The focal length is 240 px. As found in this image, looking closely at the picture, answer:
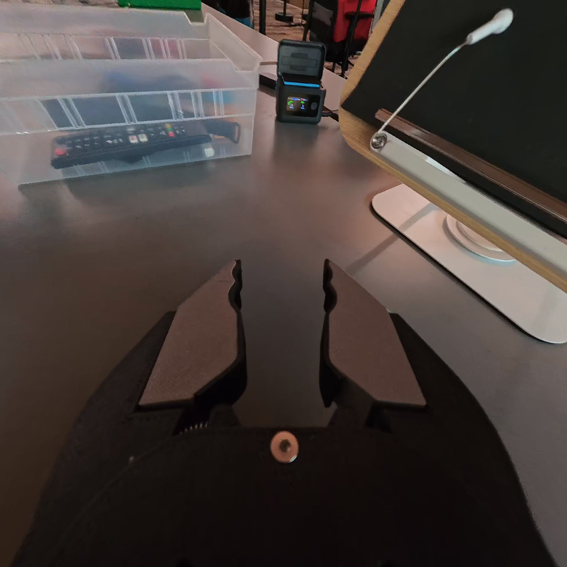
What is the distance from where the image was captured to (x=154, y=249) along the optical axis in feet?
0.734

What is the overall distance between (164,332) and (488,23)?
254 mm

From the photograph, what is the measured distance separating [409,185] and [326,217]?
96 mm

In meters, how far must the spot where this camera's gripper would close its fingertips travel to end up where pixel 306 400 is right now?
0.096

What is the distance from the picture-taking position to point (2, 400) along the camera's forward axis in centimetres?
14.6

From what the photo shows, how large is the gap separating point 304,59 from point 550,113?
0.372 m

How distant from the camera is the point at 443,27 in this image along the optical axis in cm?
17.0

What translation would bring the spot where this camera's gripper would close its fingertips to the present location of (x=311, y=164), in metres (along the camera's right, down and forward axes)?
(0.040, -0.153, 0.183)

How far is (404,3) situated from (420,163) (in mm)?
130

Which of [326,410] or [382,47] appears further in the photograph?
[382,47]

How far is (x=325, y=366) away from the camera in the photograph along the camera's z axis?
0.074 metres

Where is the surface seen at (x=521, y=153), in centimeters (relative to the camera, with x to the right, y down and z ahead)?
(15.1, -8.3, 15.1)

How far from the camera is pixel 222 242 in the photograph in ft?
0.778

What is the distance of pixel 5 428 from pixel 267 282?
18.7 cm

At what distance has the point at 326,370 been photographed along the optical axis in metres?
0.074

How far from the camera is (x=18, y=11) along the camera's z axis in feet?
0.927

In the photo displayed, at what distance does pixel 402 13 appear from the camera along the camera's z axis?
0.610ft

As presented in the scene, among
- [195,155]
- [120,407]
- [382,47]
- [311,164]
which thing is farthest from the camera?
[311,164]

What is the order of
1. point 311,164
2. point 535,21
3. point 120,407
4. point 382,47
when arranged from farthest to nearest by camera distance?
point 311,164 → point 382,47 → point 535,21 → point 120,407

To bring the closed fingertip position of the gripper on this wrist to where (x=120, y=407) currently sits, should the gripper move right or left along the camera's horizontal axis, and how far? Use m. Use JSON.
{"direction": "left", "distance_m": 0.041}

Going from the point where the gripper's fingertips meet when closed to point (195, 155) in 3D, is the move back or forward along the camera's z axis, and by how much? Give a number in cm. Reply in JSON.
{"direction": "forward", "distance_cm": 15.3}

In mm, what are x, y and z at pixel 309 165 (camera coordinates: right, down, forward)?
(37, -166, 334)

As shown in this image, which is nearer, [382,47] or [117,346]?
[117,346]

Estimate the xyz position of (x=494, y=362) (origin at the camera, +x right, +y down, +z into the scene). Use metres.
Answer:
(0.170, 0.063, 0.191)

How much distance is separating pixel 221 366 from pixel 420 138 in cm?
21.5

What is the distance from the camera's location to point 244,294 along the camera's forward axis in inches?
8.10

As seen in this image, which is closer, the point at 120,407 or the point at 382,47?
the point at 120,407
